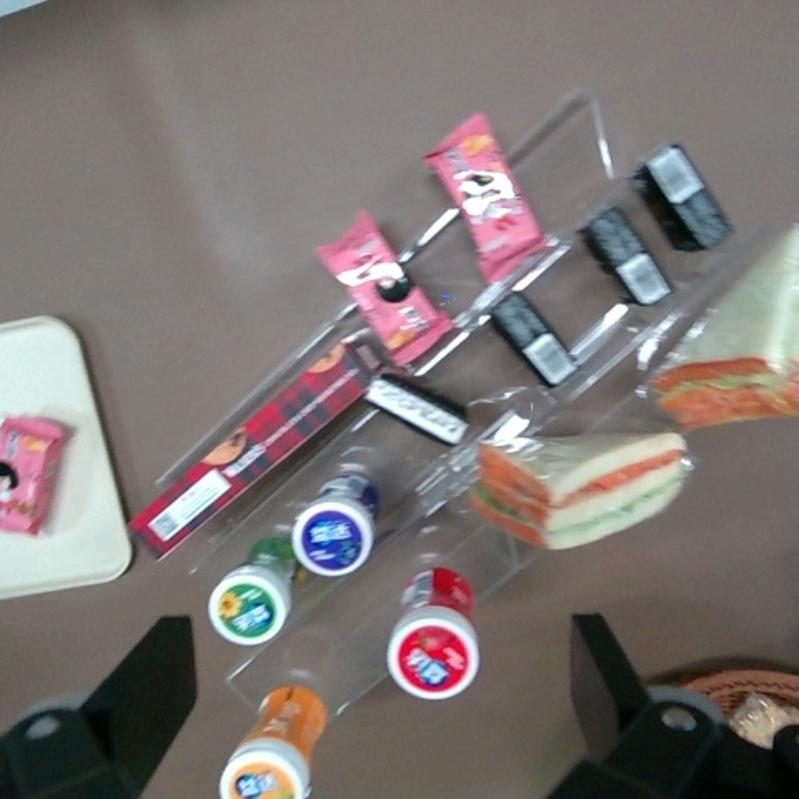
Prompt: At what distance from the camera does the sandwich located at [556, 491] appear, in cm? Answer in a sentence.
Response: Looking through the camera, the sandwich located at [556, 491] is about 34.6 centimeters away.

Prompt: Depth to the pink snack packet located at [397, 308], please. (Unit: cm) Answer in a sentence.
Response: The distance between the lens and the pink snack packet located at [397, 308] is 52.8 centimeters.

Prompt: Not the pixel distance, the real one: how far is the sandwich located at [556, 491] from the pink snack packet located at [397, 308], in cm? Answer in a sentence.
Response: From the sandwich located at [556, 491] to the pink snack packet located at [397, 308] it is 24.0 centimeters.

Prompt: Measure longest side of the sandwich located at [556, 491]. (Unit: cm) Answer in a sentence.
Response: At its longest, the sandwich located at [556, 491] measures roughly 14.4 centimeters.

